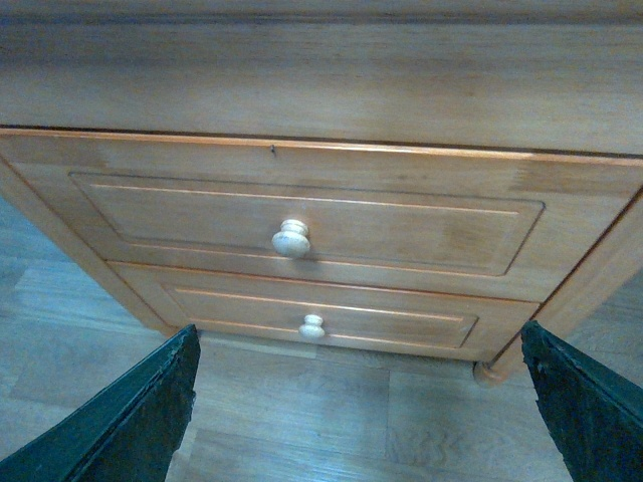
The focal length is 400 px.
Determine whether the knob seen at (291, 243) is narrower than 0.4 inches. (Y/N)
N
